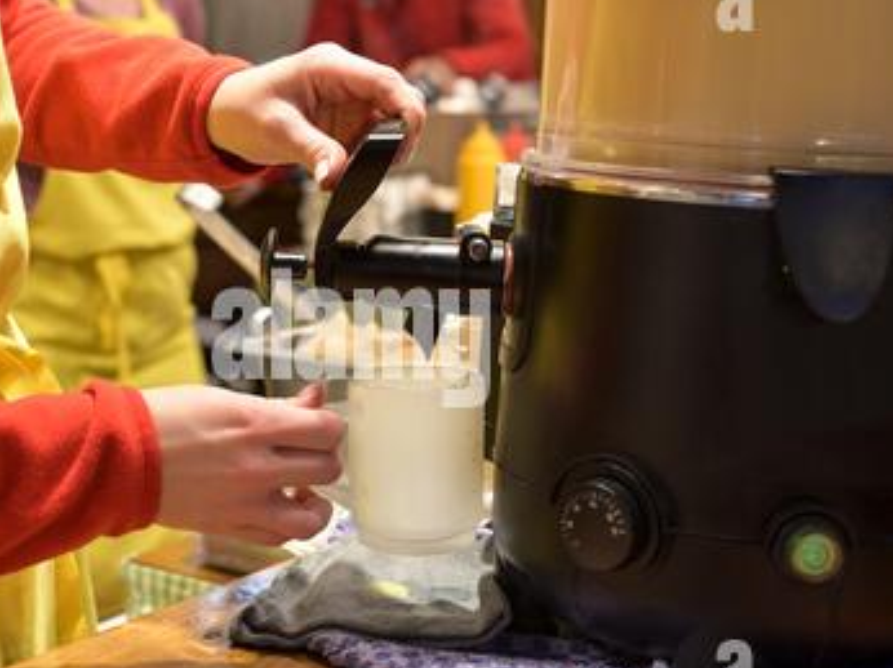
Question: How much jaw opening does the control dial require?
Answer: Around 1.9 inches across.

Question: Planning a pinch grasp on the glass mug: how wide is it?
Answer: Best guess: 2.9 inches.

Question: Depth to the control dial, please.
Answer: The control dial sits about 41.8 inches away.

